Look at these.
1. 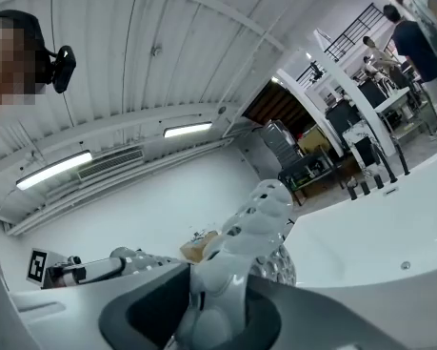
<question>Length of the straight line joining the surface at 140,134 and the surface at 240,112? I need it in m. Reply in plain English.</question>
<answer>The distance of the surface at 140,134 from the surface at 240,112 is about 2.55 metres.</answer>
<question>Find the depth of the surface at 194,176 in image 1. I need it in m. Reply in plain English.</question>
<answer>From the lens, the surface at 194,176 in image 1 is about 3.92 metres away.</answer>
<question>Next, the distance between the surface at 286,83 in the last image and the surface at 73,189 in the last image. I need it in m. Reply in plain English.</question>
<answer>The straight-line distance between the surface at 286,83 in the last image and the surface at 73,189 in the last image is 4.88 metres.</answer>
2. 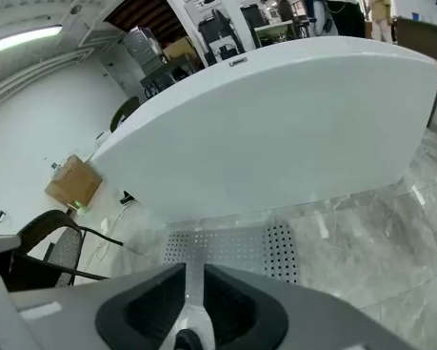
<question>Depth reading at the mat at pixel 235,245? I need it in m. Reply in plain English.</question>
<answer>From the look of it, the mat at pixel 235,245 is 0.60 metres from the camera.</answer>
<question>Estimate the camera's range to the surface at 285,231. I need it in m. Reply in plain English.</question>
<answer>The surface at 285,231 sits 0.57 metres from the camera.</answer>
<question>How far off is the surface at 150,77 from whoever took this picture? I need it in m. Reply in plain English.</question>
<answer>The range from the camera to the surface at 150,77 is 2.26 metres.</answer>
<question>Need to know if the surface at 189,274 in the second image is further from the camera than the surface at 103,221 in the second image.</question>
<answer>No.</answer>
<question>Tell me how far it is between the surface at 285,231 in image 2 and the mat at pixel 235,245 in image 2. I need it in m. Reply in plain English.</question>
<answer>The surface at 285,231 in image 2 and the mat at pixel 235,245 in image 2 are 0.23 metres apart.</answer>
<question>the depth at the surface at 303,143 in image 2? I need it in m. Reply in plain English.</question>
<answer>The surface at 303,143 in image 2 appears at a camera distance of 0.41 metres.</answer>
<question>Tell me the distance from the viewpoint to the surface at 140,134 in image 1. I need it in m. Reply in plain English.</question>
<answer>Seen from the camera, the surface at 140,134 in image 1 lies at a depth of 2.47 metres.</answer>
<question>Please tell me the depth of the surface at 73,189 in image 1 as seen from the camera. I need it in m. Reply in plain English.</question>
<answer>From where the picture was taken, the surface at 73,189 in image 1 is about 1.85 metres away.</answer>
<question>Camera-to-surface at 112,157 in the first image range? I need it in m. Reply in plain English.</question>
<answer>The camera sees the surface at 112,157 in the first image at a depth of 2.16 metres.</answer>
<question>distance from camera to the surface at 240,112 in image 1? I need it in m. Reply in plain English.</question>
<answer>From the look of it, the surface at 240,112 in image 1 is 3.72 metres from the camera.</answer>
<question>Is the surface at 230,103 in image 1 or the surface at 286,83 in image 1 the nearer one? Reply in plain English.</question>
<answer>When the surface at 230,103 in image 1 and the surface at 286,83 in image 1 are compared by distance to the camera, the closer is the surface at 286,83 in image 1.</answer>
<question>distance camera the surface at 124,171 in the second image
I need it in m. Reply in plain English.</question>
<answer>From where the picture was taken, the surface at 124,171 in the second image is about 0.53 metres away.</answer>
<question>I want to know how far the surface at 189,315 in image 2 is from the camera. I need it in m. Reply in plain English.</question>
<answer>The distance between the camera and the surface at 189,315 in image 2 comes out to 0.42 metres.</answer>
